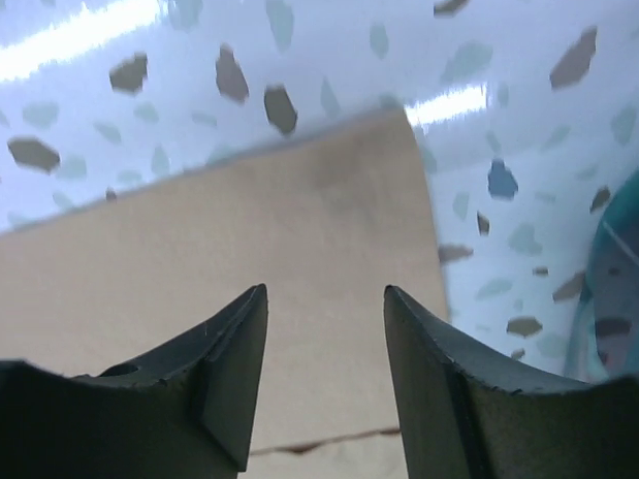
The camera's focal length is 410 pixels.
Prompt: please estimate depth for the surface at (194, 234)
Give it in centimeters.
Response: 20.3

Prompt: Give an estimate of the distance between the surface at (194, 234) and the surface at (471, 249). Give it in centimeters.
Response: 13.9

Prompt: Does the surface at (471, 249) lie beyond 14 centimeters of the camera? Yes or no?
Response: yes

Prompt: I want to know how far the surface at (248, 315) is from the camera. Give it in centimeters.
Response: 11.3

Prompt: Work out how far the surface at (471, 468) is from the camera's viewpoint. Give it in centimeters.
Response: 6.4

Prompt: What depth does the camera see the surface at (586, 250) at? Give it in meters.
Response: 0.202

